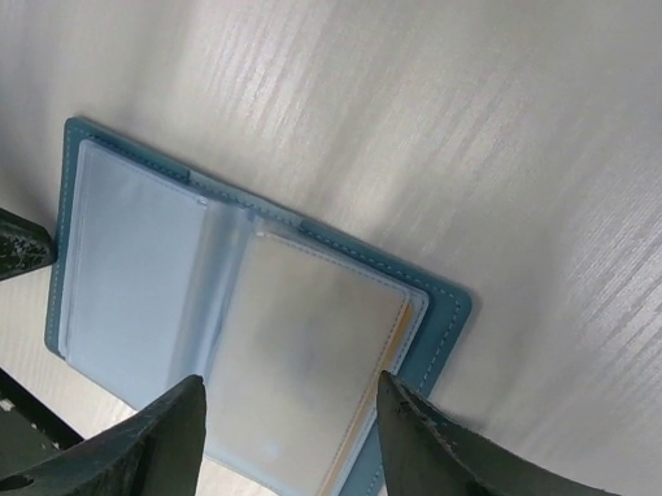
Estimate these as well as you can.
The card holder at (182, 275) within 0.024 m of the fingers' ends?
No.
